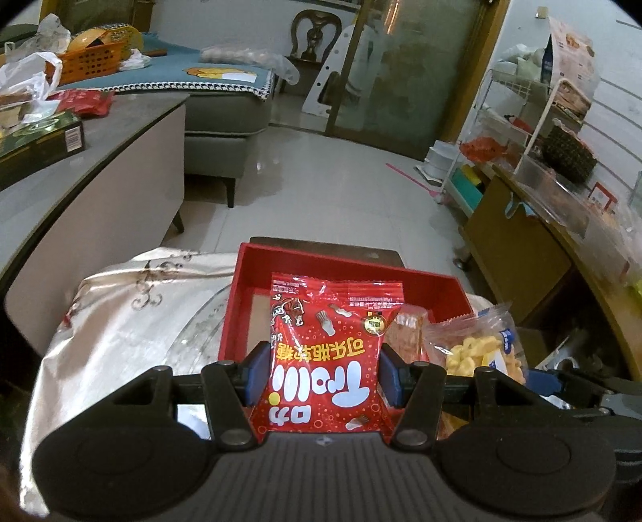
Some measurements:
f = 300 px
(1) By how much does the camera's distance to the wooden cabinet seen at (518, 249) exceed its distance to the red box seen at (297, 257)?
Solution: Depth difference is 34.8 cm.
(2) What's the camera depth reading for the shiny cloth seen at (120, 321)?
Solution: 27.8 cm from the camera.
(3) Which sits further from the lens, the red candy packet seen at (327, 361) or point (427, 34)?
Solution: Farther: point (427, 34)
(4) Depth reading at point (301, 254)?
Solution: Roughly 33.4 cm from the viewpoint.
